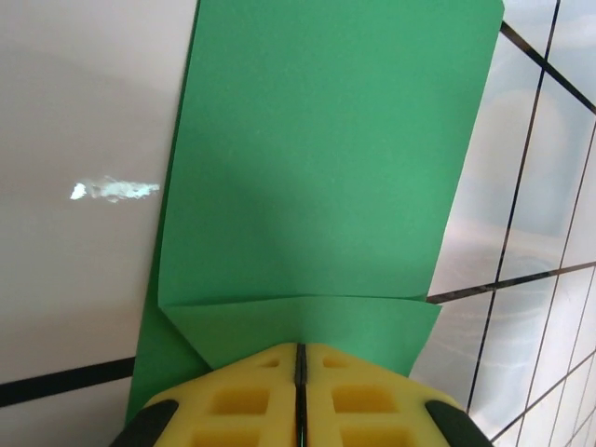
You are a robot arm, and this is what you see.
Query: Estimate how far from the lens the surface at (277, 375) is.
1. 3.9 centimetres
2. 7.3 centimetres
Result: 2
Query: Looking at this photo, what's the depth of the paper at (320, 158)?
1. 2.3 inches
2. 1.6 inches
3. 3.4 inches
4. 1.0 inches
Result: 3
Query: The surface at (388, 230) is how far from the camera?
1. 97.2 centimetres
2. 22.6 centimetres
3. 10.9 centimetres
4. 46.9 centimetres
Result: 3
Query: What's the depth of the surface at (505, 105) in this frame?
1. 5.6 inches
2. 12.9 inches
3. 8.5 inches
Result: 1
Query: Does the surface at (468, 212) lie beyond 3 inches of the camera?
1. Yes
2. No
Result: 1
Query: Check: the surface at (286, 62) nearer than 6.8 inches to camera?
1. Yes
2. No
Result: 1
